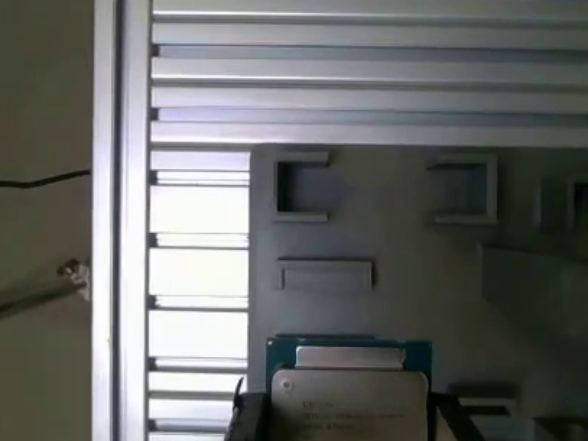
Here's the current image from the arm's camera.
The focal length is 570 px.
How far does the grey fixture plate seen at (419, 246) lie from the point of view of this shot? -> ~0.351 meters
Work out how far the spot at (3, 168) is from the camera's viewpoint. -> ~1.202 meters
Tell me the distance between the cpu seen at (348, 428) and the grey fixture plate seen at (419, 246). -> ~0.212 meters
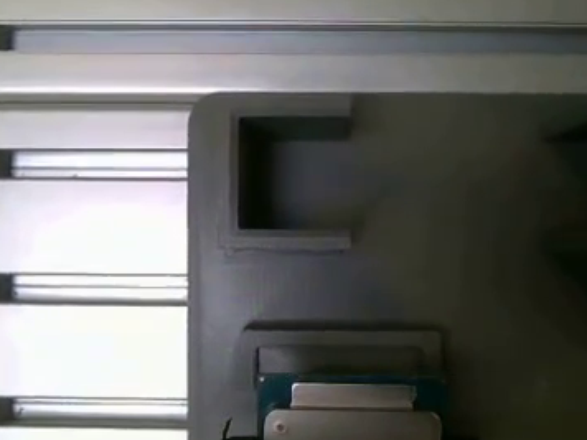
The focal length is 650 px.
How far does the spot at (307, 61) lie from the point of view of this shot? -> ~0.206 meters
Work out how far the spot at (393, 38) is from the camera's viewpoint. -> ~0.208 meters
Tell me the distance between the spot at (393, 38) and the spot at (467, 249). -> ~0.070 meters
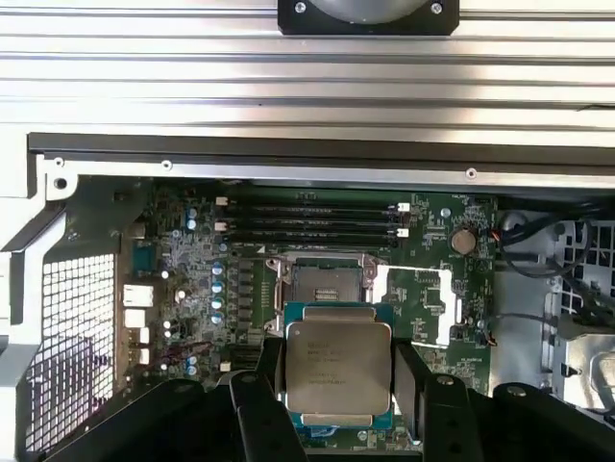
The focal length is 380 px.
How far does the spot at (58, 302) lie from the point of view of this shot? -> ~0.226 meters
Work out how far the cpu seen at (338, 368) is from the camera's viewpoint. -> ~0.155 meters
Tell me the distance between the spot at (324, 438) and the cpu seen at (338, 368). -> ~0.211 meters
